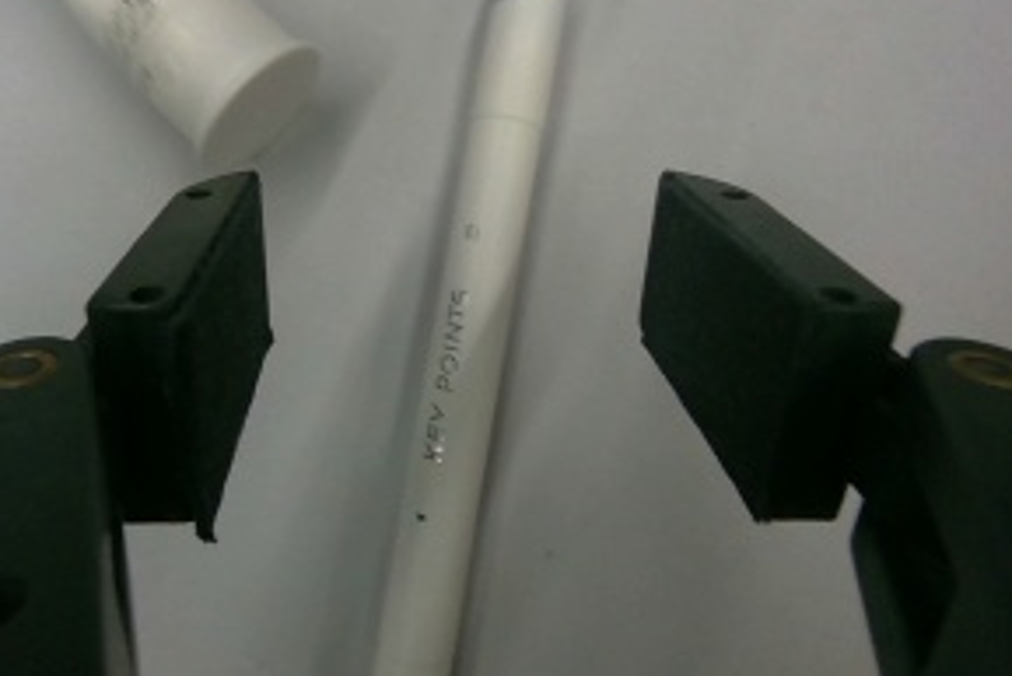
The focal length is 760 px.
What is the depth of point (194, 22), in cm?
11.8
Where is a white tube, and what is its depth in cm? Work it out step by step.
Position in the image: (414, 642)
Endpoints: (436, 318), (505, 330)
Size in pixels = √((505 − 436)² + (330 − 318)²) = 70 px
True size ≈ 1.2 cm
Distance from the camera = focal length × true size / size in pixels = 760 × 1.2 / 70 = 13.0 cm
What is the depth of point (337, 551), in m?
0.136
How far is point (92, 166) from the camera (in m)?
0.143
